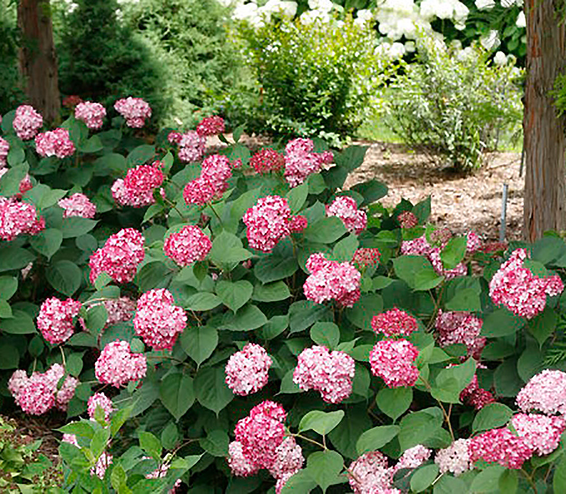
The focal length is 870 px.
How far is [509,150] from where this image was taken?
7.53 m

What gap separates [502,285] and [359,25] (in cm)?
560

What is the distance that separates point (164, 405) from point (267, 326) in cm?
35

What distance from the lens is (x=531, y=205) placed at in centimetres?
382

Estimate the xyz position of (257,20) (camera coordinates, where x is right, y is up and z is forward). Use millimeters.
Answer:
(-241, 2112, 8156)

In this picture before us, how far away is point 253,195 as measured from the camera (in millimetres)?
2699

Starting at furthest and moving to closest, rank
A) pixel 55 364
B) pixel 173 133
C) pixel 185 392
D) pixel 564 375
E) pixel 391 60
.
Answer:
1. pixel 391 60
2. pixel 173 133
3. pixel 55 364
4. pixel 185 392
5. pixel 564 375

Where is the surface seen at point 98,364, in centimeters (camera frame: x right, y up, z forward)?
(-48, -31, 227)

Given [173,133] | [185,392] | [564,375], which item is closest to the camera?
[564,375]

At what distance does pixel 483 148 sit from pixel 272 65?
6.06ft

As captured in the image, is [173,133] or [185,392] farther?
[173,133]

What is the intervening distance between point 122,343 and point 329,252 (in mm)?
669

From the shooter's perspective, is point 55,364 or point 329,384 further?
point 55,364

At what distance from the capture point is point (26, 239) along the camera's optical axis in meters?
3.06

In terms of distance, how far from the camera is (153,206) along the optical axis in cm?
303

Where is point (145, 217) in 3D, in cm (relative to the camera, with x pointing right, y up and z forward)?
(-47, 10, 299)

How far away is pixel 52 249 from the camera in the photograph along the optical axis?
2.96m

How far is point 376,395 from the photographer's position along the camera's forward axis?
2.25 m

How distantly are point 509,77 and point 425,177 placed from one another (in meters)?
0.96

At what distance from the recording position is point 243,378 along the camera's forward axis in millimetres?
2199

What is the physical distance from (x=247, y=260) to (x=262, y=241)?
0.23 metres

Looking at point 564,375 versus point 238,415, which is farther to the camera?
point 238,415

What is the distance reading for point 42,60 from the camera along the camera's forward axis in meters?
5.49
